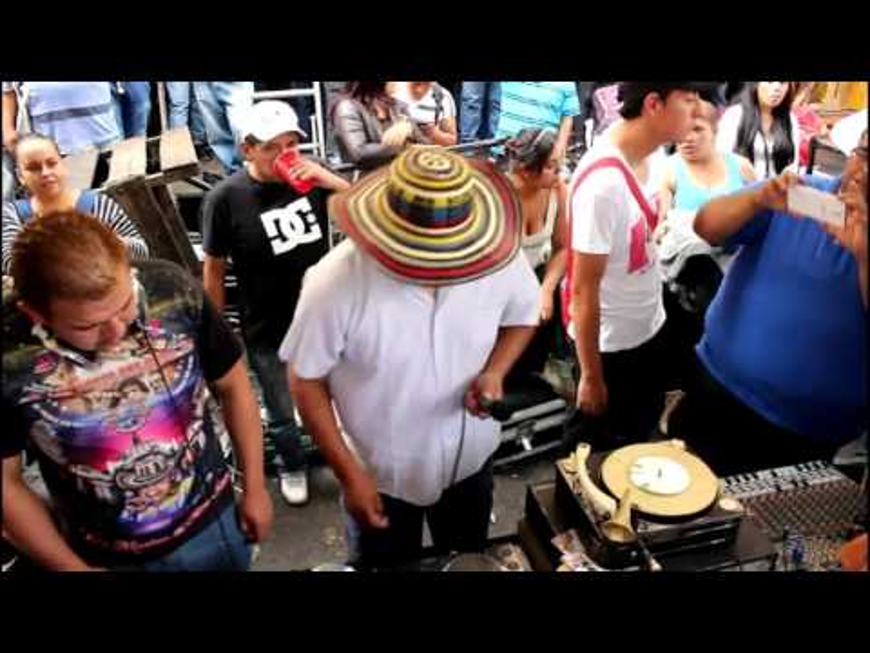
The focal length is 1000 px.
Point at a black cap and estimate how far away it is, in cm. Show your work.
Position in the image: (671, 86)
Edge pixels: (620, 89), (720, 91)
Apparent size = √((720 - 620)² + (91 - 89)²) = 100 px
Actual size ≈ 24.9 cm
Depth = focal length · actual size / apparent size = 1000 · 24.9 / 100 = 249.0 cm
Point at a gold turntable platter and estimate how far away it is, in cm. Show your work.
Position in the image: (660, 479)
Edge pixels: (602, 463), (716, 494)
Apparent size = √((716 - 602)² + (494 - 463)²) = 118 px
Actual size ≈ 32.4 cm
Depth = focal length · actual size / apparent size = 1000 · 32.4 / 118 = 274.6 cm
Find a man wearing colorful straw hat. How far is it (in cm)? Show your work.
Position in the image: (414, 350)
Edge pixels: (392, 565), (432, 147)
Apparent size = √((432 - 392)² + (565 - 147)²) = 420 px
Actual size ≈ 113.8 cm
Depth = focal length · actual size / apparent size = 1000 · 113.8 / 420 = 271.0 cm
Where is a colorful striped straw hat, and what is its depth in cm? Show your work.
Position in the image: (434, 216)
Edge pixels: (330, 207), (519, 225)
Apparent size = √((519 - 330)² + (225 - 207)²) = 190 px
Actual size ≈ 47.7 cm
Depth = focal length · actual size / apparent size = 1000 · 47.7 / 190 = 251.1 cm
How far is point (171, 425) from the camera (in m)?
2.572
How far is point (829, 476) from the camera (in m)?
2.780
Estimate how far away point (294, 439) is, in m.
2.933
